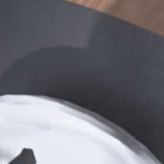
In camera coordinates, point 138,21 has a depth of 0.106 meters.
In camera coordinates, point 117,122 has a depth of 0.123 meters.
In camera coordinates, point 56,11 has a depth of 0.125 meters.
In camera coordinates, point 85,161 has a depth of 0.135 meters.
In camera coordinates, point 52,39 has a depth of 0.129 meters.
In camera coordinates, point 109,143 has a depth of 0.118 meters.
